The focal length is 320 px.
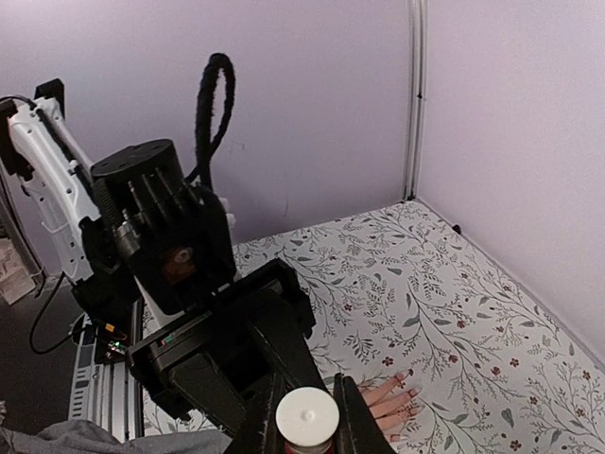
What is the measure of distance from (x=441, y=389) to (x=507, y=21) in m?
0.634

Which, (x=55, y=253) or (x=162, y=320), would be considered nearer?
(x=162, y=320)

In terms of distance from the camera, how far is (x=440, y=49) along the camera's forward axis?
0.619m

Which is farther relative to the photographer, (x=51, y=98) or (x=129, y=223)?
(x=51, y=98)

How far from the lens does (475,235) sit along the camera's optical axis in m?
0.677

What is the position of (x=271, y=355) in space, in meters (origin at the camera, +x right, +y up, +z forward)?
(-0.014, -0.055, 0.130)

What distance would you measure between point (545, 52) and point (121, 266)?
2.160 feet

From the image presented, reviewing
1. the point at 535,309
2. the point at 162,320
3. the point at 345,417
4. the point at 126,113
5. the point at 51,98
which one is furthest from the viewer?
the point at 126,113

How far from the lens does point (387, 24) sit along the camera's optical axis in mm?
626

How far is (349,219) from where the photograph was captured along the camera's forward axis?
780 mm

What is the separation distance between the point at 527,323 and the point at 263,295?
0.540 meters

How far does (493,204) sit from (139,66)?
0.771 meters

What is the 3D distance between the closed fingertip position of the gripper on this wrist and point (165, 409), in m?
0.101

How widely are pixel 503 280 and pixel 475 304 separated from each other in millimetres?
100

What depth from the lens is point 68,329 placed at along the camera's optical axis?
508mm

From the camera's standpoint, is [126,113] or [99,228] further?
[126,113]

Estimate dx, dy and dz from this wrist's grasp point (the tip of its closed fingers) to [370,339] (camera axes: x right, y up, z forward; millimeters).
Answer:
(105, -129, 395)

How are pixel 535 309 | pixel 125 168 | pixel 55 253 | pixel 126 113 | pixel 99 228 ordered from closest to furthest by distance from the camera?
pixel 125 168, pixel 99 228, pixel 535 309, pixel 126 113, pixel 55 253

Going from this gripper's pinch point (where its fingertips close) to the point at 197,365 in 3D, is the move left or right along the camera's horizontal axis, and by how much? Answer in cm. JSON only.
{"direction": "left", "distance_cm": 4.8}

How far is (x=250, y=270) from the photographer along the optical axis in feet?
2.132

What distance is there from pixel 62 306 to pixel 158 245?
0.702m

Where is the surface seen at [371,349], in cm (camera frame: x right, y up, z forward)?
(10.5, -19.3, 47.1)

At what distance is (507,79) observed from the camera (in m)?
0.481

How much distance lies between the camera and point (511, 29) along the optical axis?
425 millimetres

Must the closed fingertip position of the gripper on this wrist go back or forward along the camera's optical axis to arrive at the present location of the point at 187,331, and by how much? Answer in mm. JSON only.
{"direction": "forward", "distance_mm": 48}

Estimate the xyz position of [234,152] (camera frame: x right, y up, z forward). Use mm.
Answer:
(-149, 157, 676)

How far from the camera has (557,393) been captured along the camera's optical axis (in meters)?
0.340
